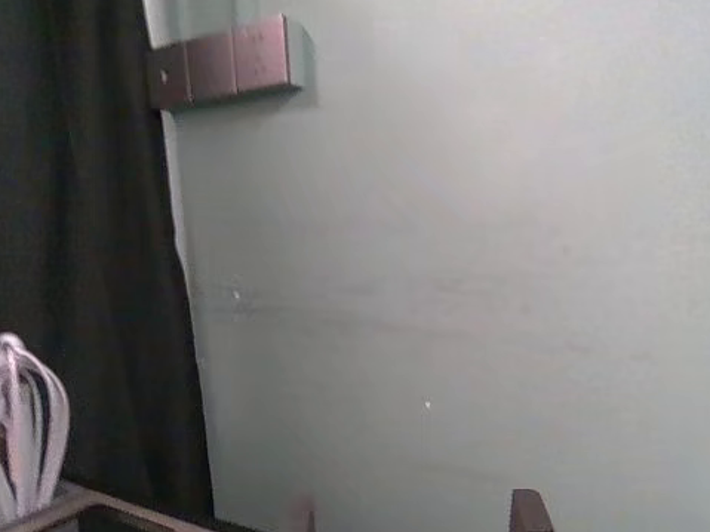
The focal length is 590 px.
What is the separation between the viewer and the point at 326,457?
0.866 m

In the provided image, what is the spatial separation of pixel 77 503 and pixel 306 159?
0.601m

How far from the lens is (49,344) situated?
0.855 metres

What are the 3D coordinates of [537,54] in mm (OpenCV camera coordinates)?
(204, -237, 658)

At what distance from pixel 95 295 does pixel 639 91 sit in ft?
2.553

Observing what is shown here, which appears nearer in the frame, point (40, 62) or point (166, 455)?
point (40, 62)

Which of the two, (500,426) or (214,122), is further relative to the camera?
(214,122)

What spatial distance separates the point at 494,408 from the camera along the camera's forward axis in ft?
2.382

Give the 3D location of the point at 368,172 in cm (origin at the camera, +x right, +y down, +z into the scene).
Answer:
(1.8, -12.3, 78.1)

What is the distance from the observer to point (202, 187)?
3.046 ft

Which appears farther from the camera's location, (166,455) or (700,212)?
(166,455)

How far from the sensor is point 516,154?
682 mm

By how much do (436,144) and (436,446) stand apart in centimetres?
39.7

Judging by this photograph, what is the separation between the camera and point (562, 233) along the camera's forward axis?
0.666m

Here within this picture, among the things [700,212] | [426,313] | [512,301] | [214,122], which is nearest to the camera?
[700,212]

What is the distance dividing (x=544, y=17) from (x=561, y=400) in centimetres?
43.9

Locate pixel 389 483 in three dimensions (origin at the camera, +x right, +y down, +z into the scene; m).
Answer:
(0.049, 0.312, 0.817)

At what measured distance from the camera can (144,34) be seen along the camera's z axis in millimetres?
905

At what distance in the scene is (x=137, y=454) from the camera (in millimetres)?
941

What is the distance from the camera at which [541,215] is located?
675mm

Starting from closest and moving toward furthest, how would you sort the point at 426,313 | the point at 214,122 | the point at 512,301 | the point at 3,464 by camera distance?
the point at 3,464 → the point at 512,301 → the point at 426,313 → the point at 214,122

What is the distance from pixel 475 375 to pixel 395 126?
0.334m

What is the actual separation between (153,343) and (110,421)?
0.142m
